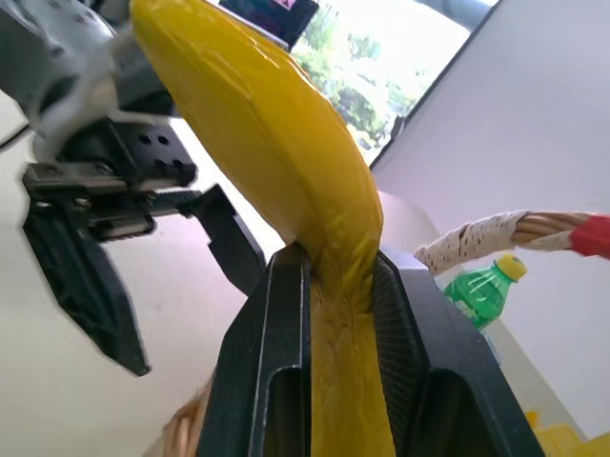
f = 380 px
the depth at the point at (x=331, y=196)? Give it in cm. Number only. Answer: 8
Let me know the depth of the point at (x=305, y=254). Give it in cm. Number only. Answer: 9
The point at (x=196, y=16) — depth? Give it in cm. Number only. Answer: 8
The point at (x=159, y=199) — depth? Give it in cm. Number only. Answer: 19
What distance is the point at (x=159, y=49) from the camera at? Give it in cm. Number only. Answer: 8
